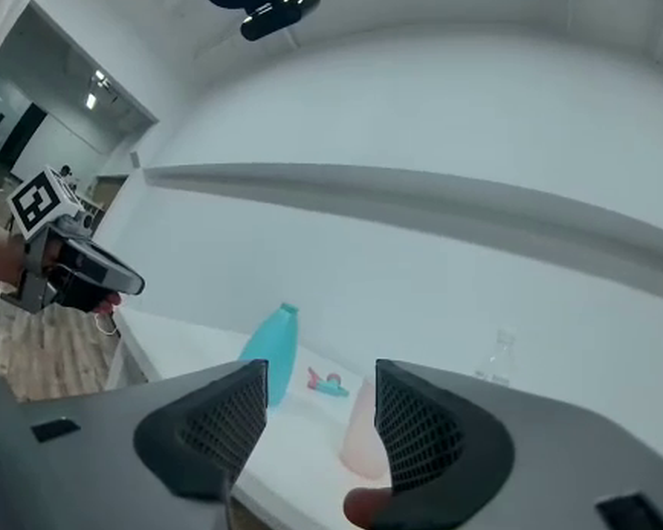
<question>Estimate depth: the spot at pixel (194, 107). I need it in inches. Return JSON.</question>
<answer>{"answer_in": 93.0}</answer>
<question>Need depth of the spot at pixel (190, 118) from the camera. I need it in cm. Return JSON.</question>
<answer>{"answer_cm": 221.7}</answer>
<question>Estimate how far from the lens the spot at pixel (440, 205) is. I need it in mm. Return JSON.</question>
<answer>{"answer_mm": 850}</answer>
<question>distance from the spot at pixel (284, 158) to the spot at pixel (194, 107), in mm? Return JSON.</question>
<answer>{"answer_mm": 2530}</answer>
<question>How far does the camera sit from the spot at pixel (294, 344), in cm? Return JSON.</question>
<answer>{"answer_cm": 31.8}</answer>
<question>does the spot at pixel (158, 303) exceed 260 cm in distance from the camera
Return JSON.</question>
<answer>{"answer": false}</answer>
